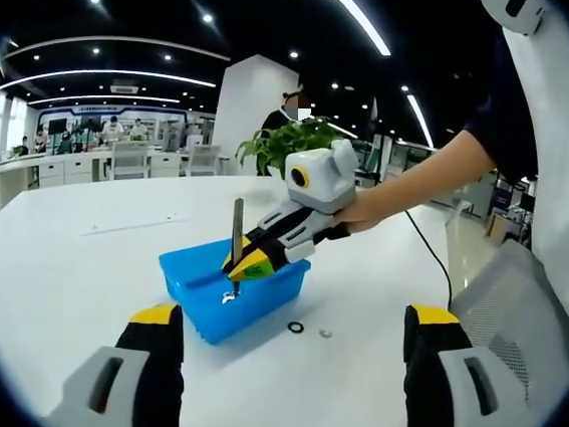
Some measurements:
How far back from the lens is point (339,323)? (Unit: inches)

Roughly 9.4 inches

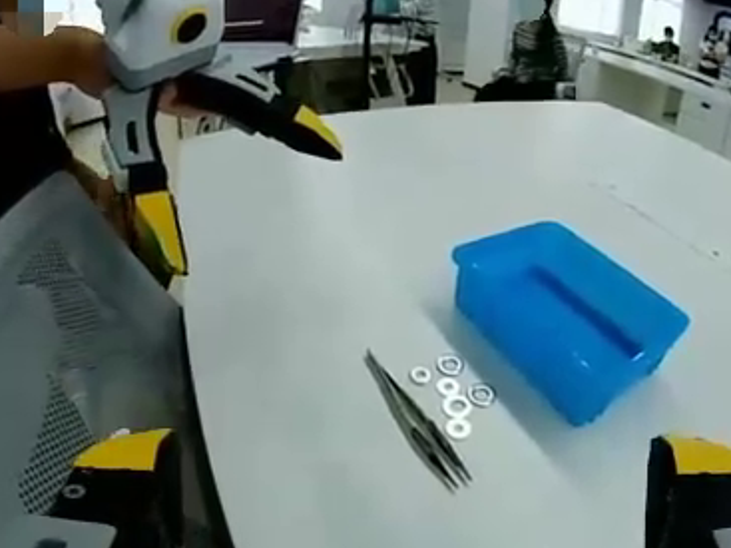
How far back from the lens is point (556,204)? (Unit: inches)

Roughly 19.9 inches

